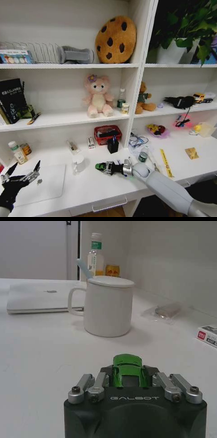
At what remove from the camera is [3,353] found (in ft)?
0.812

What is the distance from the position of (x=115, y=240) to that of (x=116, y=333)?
677 mm

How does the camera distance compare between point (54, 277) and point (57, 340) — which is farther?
point (54, 277)

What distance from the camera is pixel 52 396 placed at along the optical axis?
183 millimetres

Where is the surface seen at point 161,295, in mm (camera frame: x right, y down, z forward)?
(210, -136, 694)

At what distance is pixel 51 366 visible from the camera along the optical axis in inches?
9.03

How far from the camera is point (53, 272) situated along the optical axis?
86.11 inches

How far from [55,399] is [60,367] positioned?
0.179ft

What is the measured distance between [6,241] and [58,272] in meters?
0.589

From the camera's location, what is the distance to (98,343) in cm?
29.4

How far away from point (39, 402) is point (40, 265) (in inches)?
87.86

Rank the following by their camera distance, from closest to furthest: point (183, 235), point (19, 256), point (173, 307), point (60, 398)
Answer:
1. point (60, 398)
2. point (173, 307)
3. point (183, 235)
4. point (19, 256)

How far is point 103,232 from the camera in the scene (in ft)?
2.648

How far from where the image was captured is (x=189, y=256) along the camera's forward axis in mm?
553

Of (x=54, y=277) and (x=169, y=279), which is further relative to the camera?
(x=54, y=277)

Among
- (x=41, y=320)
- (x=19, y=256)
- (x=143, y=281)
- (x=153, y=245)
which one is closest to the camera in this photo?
(x=41, y=320)

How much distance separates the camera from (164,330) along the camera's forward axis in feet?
1.217

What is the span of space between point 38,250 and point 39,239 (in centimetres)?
11.3

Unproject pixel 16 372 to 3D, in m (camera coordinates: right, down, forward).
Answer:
(-0.109, 0.051, 0.215)

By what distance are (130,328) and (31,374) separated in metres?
0.213

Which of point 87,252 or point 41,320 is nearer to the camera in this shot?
point 41,320

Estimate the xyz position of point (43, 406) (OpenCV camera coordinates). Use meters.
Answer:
(-0.062, 0.073, 0.170)

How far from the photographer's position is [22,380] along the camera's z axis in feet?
0.666
